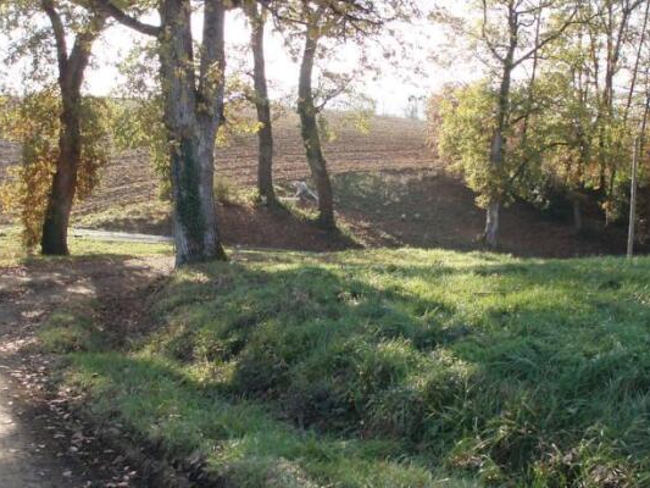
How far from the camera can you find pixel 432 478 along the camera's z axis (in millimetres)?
5269

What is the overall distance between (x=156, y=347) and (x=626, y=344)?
251 inches

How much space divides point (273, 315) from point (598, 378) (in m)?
4.53

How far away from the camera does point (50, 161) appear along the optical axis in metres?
23.4

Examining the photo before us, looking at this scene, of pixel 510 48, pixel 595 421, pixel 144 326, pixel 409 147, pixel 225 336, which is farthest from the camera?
pixel 409 147

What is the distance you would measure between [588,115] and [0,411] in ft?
94.7

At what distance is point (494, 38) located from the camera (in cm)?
3099

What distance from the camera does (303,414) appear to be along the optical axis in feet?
23.6

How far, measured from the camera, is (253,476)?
5.51 meters

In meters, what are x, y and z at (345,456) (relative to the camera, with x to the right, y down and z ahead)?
(0.16, 1.68, 5.88)

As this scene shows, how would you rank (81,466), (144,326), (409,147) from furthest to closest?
(409,147) > (144,326) > (81,466)

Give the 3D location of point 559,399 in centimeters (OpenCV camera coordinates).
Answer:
(183, 121, 581)

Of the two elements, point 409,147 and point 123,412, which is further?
point 409,147

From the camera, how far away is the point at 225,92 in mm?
16721

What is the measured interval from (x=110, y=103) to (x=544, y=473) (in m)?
20.9

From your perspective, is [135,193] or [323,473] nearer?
[323,473]

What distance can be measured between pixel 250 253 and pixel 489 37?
15.3 metres

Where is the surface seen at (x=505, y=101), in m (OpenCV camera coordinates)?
(7.58, -5.97, 31.26)

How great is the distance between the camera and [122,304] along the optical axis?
1446 cm

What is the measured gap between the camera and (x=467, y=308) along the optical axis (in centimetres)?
819

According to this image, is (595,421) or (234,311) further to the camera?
(234,311)

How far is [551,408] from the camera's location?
18.7 ft

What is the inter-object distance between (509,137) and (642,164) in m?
8.19
